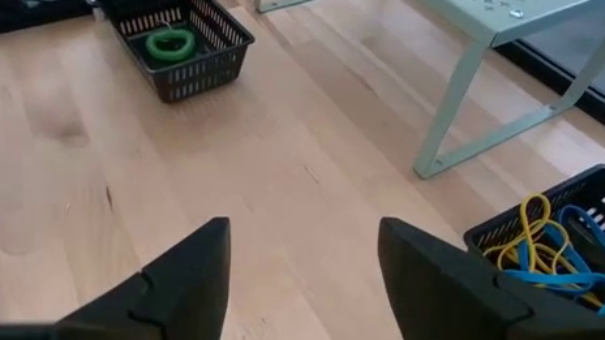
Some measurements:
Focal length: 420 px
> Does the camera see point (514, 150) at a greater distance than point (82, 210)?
Yes.
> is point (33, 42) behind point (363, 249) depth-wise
Yes.
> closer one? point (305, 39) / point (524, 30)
Point (524, 30).
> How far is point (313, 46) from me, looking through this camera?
51.0 cm.
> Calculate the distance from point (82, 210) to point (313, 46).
31.9 cm.
